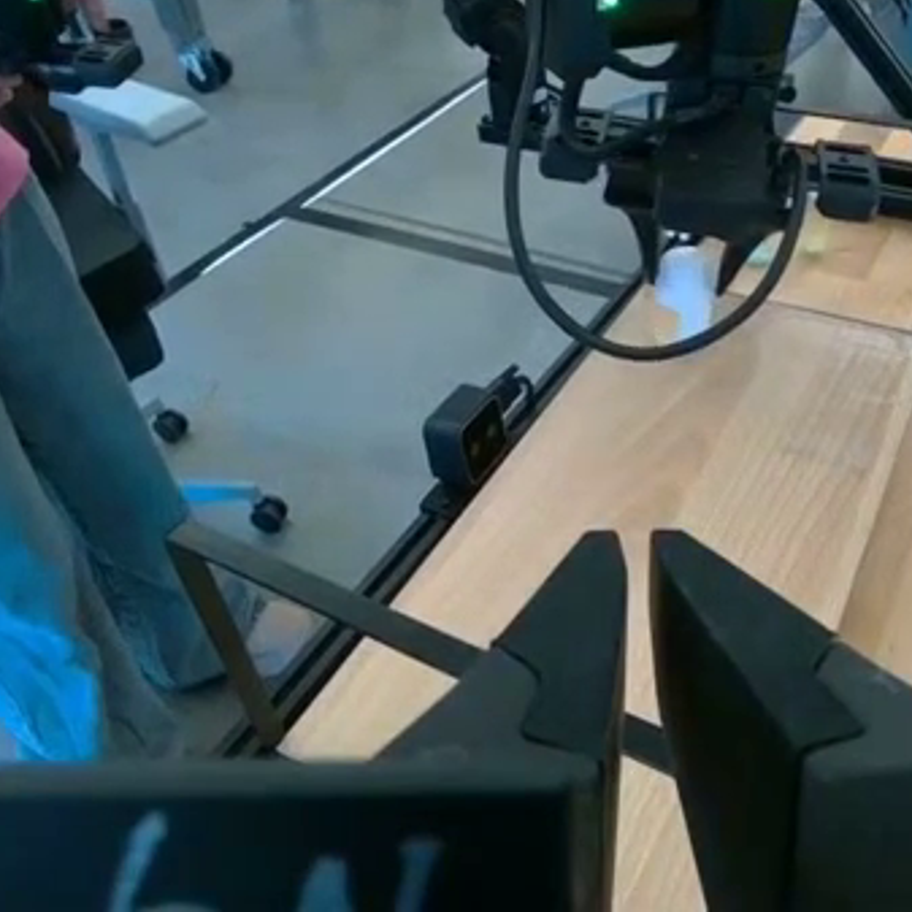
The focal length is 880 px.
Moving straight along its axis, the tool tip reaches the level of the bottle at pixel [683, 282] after 432 mm.
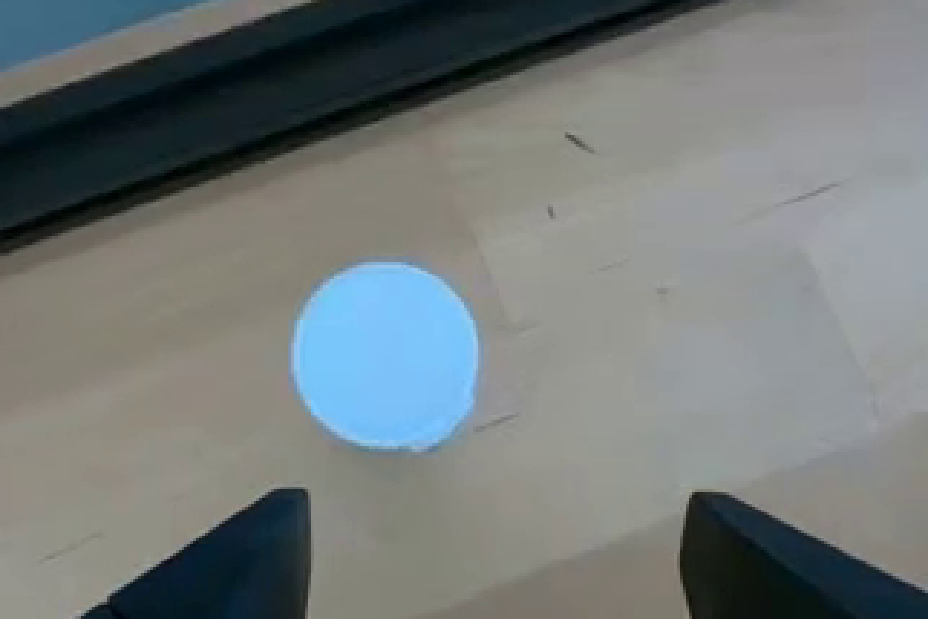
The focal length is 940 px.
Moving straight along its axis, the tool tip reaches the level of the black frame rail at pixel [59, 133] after 87 mm.
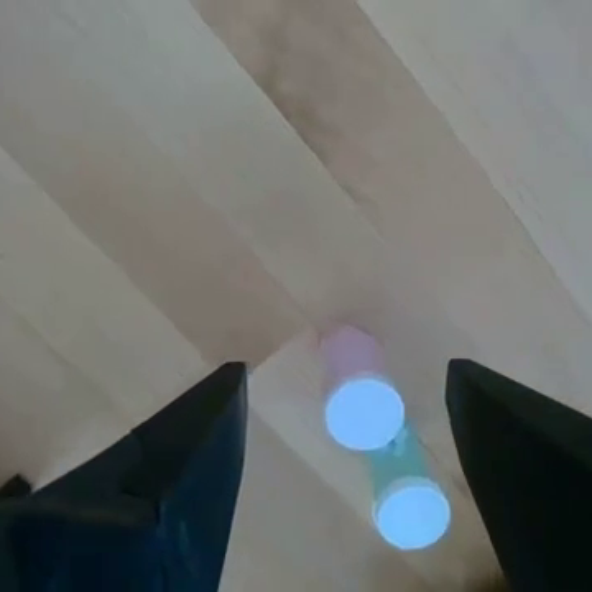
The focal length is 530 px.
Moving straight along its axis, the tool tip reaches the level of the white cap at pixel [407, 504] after 52 mm.
